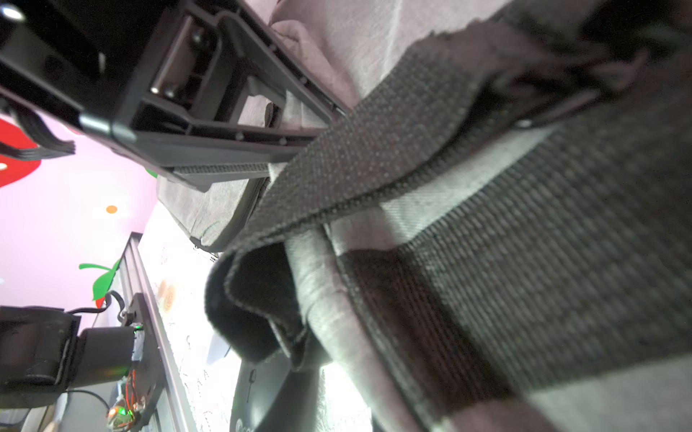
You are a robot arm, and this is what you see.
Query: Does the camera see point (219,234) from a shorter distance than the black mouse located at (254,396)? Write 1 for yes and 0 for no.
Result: 0
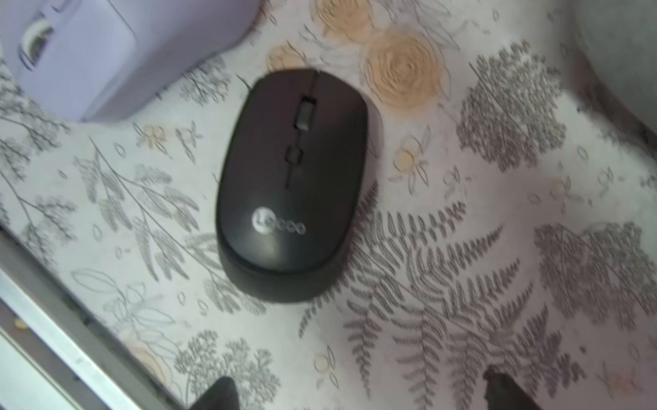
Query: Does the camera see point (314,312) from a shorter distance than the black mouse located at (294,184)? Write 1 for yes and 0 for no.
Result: 0
